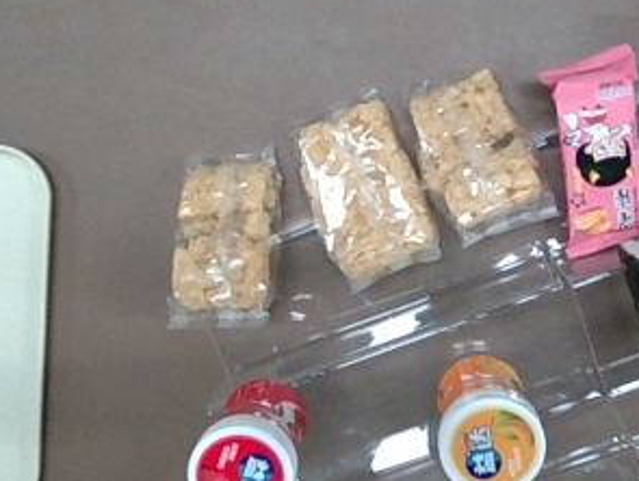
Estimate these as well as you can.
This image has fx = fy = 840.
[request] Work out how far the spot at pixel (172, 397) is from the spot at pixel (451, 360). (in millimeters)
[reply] 202mm
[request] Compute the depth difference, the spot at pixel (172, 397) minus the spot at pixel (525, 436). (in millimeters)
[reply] 201mm
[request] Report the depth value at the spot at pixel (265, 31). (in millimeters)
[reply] 570mm
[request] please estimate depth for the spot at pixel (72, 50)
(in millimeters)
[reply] 587mm
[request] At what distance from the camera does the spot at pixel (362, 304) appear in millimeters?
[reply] 584mm
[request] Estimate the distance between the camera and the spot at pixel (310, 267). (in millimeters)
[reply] 585mm
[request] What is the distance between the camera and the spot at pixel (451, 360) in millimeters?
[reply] 582mm
